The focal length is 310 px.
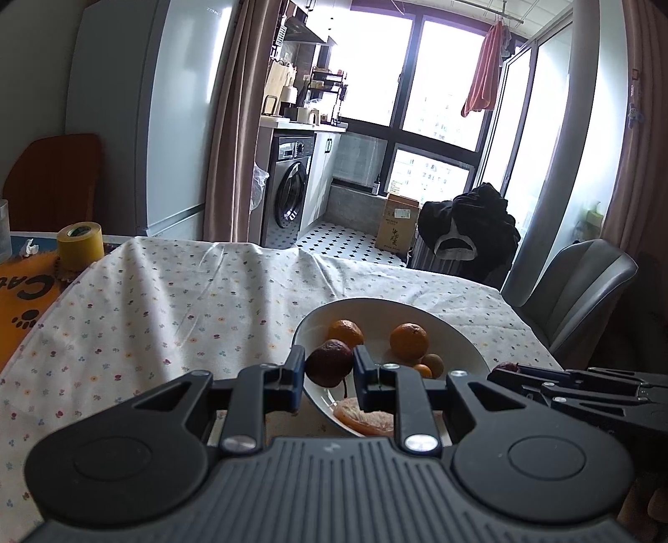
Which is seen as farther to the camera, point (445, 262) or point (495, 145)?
point (495, 145)

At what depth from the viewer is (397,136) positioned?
8.502 feet

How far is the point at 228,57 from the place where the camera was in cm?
90.7

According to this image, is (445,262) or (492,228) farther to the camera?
(445,262)

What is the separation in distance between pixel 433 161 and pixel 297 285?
265.1cm

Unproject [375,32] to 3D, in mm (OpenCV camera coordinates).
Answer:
(423, -2301, 2214)

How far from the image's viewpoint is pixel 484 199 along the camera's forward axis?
1185 millimetres

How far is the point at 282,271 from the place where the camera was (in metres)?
0.465

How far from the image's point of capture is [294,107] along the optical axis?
74.46 inches

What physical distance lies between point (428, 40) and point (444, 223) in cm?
214.4

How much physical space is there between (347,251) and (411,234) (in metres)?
0.558

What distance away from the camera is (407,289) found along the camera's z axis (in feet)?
1.659

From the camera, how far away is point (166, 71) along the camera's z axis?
676 mm

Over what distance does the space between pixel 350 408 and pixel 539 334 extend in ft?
3.760

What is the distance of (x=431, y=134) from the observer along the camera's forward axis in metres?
2.505

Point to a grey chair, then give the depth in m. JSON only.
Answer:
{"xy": [575, 284], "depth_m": 0.929}

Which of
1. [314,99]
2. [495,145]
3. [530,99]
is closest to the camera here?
[530,99]

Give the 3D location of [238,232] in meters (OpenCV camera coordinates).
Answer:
(-0.416, -0.210, 1.363)
